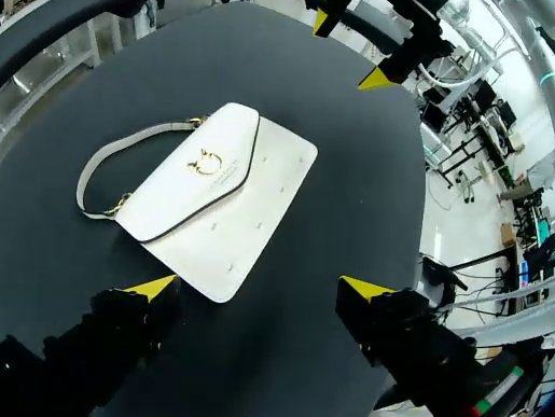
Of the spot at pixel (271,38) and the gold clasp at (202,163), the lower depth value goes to the gold clasp at (202,163).
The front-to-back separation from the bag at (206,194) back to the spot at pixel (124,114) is 6.2 centimetres.
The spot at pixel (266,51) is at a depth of 43.0 centimetres.
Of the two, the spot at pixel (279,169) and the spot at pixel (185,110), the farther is the spot at pixel (185,110).
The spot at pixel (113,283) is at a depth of 19.0 centimetres.
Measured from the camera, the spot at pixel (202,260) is 18.4 centimetres away.
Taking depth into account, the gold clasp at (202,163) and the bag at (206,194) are 3.6 centimetres apart.
